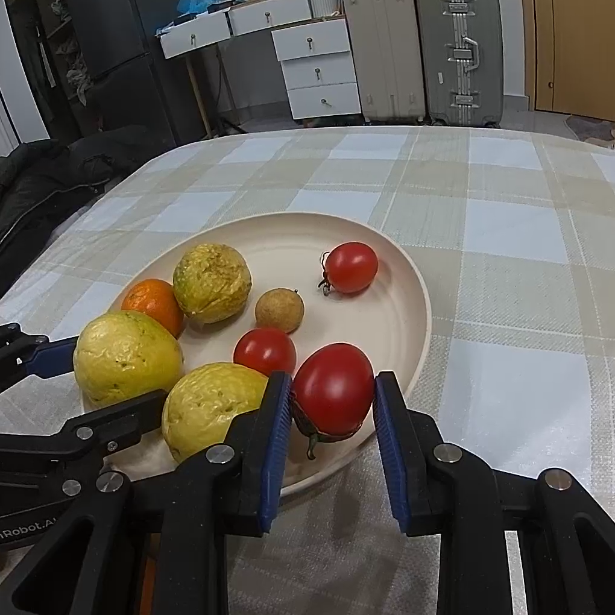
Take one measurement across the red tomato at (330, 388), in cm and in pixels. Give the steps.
Real span ~ 3.1 cm
Opposite edges: (316, 350), (350, 437)
Apparent span = sqrt((350 - 316)**2 + (437 - 350)**2) = 93 px
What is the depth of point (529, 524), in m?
0.061
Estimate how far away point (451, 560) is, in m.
0.048
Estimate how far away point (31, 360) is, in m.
0.157
